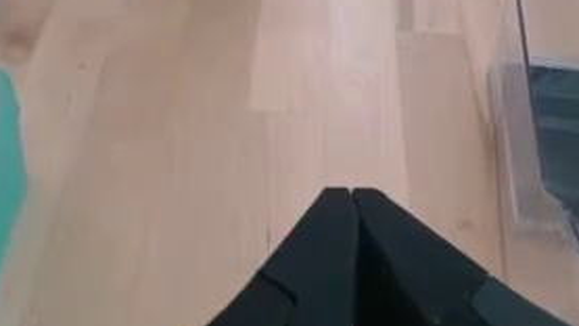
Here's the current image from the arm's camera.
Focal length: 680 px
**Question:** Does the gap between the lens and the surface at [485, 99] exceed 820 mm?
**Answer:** no

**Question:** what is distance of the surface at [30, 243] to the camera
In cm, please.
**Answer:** 34.6 cm

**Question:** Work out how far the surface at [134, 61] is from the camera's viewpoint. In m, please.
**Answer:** 0.428 m

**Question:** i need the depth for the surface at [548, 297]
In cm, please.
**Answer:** 33.8 cm

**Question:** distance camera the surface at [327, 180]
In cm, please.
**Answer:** 37.7 cm

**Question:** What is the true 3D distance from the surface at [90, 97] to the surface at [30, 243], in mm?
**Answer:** 101 mm

